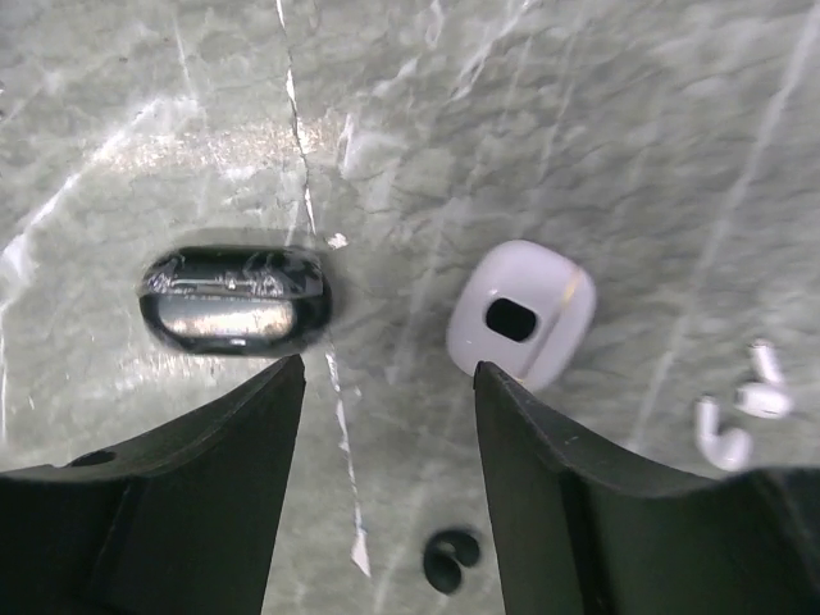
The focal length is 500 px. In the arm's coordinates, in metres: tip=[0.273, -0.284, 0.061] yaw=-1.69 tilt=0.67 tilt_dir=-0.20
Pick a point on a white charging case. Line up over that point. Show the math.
White charging case: pixel (525, 308)
Going straight down, the gripper lands at: (386, 328)
Error right in the picture ~ 0.048 m
Error up in the picture ~ 0.014 m
Picture right, in the arm's axes = (cos(yaw), sin(yaw)) = (cos(-1.69), sin(-1.69)) = (-0.119, -0.993)
Picture up, in the arm's axes = (-sin(yaw), cos(yaw)) = (0.993, -0.119)
Move = error right * picture right + error up * picture up = 0.048 * (-0.119, -0.993) + 0.014 * (0.993, -0.119) = (0.008, -0.049) m
New position = tip + move = (0.273, -0.284) + (0.008, -0.049) = (0.281, -0.333) m
Length of the move = sqrt(0.008**2 + (-0.049)**2) = 0.050 m
Lined up before the move (within 0.02 m)? 0.050 >= 0.02, so no
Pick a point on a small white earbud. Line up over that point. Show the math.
Small white earbud: pixel (727, 449)
Going straight down, the gripper lands at: (386, 328)
Error right in the picture ~ 0.139 m
Error up in the picture ~ -0.048 m
Picture right, in the arm's axes = (cos(yaw), sin(yaw)) = (cos(-1.69), sin(-1.69)) = (-0.119, -0.993)
Picture up, in the arm's axes = (-sin(yaw), cos(yaw)) = (0.993, -0.119)
Move = error right * picture right + error up * picture up = 0.139 * (-0.119, -0.993) + (-0.048) * (0.993, -0.119) = (-0.064, -0.132) m
New position = tip + move = (0.273, -0.284) + (-0.064, -0.132) = (0.209, -0.416) m
Length of the move = sqrt((-0.064)**2 + (-0.132)**2) = 0.147 m
Lined up before the move (within 0.02 m)? 0.147 >= 0.02, so no
